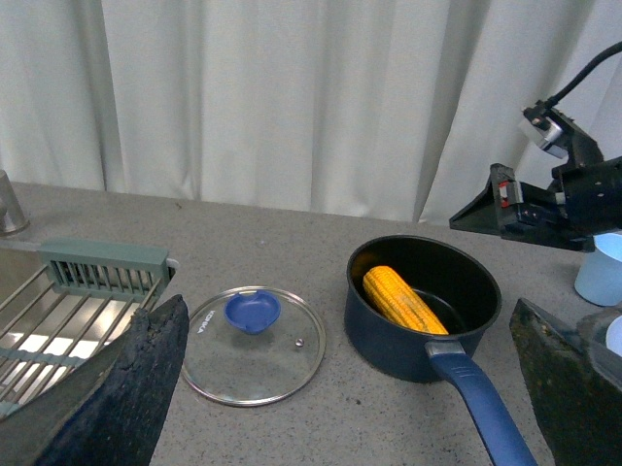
[request] The pot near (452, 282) - right of the hand or not?
[reply] yes
[request] What lateral offset do the fingertips have to make up to be aligned with the corn? (in m) Use signs: + is left.
[reply] -0.089
[request] Question for the scene: gripper goes 0.65 meters ahead in its facing direction — is the pot still beyond it?
[reply] no
